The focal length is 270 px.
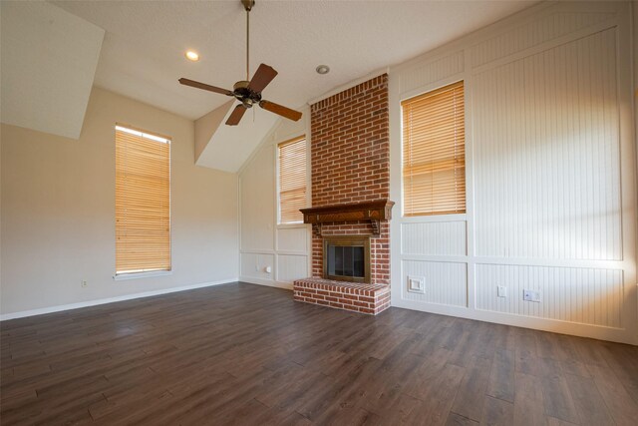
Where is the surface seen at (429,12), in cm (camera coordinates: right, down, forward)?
(119, -217, 292)

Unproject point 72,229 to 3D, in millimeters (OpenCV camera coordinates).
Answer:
(-3664, 252, 4008)

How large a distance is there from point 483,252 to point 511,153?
1174 mm

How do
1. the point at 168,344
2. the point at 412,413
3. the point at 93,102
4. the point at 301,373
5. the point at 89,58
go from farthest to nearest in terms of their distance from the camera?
the point at 93,102 > the point at 89,58 > the point at 168,344 > the point at 301,373 > the point at 412,413

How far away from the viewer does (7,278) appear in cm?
348

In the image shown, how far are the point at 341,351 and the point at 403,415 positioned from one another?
0.91m

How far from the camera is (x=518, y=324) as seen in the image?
294cm

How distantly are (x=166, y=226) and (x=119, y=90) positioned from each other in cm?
240

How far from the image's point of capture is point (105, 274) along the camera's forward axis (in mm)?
4270

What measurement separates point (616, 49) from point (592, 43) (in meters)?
0.20

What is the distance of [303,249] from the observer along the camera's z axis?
16.3 ft

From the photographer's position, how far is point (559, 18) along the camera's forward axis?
2809 millimetres

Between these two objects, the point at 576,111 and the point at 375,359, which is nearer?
the point at 375,359

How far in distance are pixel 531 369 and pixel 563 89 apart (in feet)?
8.93

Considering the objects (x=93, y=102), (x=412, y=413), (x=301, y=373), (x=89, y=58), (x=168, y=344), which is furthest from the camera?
(x=93, y=102)

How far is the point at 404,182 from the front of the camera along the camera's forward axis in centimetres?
385

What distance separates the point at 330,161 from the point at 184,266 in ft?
11.4

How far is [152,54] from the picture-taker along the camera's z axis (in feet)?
11.6

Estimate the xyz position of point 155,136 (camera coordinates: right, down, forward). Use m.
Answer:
(-3.07, -1.44, 5.05)

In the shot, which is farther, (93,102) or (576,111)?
(93,102)

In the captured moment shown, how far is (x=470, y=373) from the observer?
203 centimetres

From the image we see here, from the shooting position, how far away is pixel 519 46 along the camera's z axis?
3.02 metres

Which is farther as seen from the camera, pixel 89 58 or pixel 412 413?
pixel 89 58
